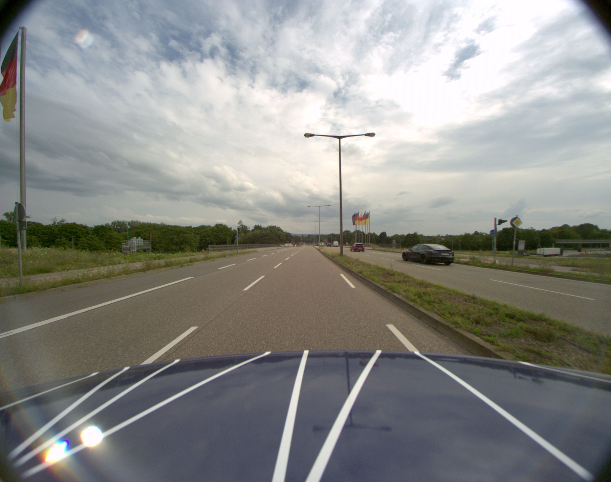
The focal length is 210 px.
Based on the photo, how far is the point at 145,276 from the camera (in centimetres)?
1170

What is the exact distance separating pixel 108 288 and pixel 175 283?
2.38 meters

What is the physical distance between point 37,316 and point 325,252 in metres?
20.9

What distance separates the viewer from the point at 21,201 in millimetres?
17927

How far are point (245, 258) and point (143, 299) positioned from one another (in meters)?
16.8

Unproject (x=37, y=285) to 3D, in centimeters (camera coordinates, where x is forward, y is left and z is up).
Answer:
(769, 964, -152)

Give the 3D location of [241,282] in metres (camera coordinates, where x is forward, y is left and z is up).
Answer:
(9.22, 2.80, -1.67)

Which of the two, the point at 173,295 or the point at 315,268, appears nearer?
the point at 173,295

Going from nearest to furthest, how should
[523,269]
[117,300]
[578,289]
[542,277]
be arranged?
1. [117,300]
2. [578,289]
3. [542,277]
4. [523,269]

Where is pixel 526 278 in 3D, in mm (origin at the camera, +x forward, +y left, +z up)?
(9875, -10112, -1621)

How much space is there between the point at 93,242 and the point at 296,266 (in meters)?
95.9

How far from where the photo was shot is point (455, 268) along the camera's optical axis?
13.2m

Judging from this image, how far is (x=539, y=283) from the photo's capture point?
28.6ft

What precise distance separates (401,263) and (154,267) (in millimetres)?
16394

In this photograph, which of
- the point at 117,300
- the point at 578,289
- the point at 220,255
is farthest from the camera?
the point at 220,255

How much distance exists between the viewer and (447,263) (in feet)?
41.8

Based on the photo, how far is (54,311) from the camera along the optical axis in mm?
5816

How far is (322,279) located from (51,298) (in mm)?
9558

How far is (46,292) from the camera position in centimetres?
750

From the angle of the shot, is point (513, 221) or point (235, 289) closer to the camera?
point (235, 289)

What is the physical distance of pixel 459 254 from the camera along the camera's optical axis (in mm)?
12633

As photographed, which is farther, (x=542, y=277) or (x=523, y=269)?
(x=523, y=269)

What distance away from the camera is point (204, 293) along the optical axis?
7307 mm
